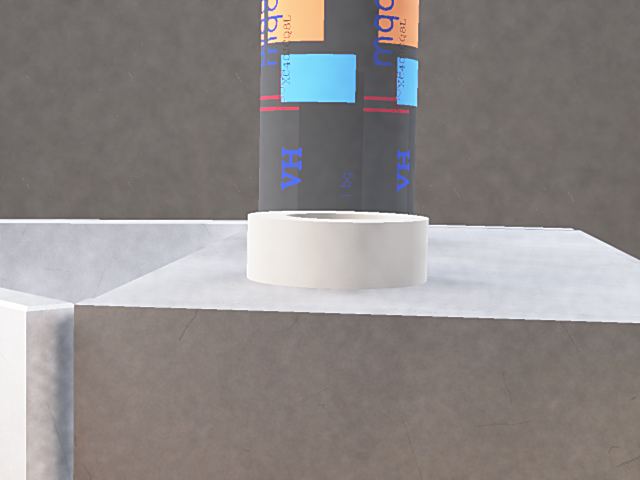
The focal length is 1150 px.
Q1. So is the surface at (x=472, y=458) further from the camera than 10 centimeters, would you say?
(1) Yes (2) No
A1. 1

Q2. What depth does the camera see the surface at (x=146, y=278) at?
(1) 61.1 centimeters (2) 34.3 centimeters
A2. 2

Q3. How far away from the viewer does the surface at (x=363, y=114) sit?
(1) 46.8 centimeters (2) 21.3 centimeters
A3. 1

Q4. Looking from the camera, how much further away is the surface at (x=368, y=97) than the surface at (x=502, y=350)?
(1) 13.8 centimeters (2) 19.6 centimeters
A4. 2

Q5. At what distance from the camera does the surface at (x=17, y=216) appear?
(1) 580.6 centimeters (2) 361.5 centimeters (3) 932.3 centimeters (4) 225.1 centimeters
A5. 2

